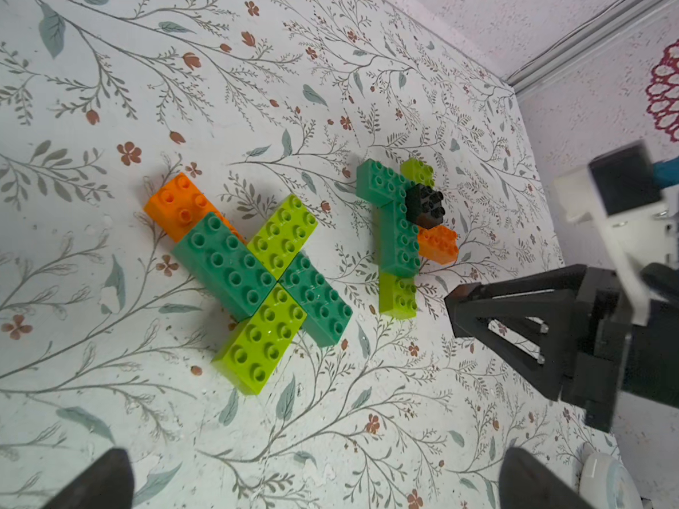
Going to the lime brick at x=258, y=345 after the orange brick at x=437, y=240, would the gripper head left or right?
Left.
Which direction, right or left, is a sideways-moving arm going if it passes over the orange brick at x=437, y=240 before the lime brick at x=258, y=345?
Left.
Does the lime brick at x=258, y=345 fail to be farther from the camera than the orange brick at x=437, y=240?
Yes.
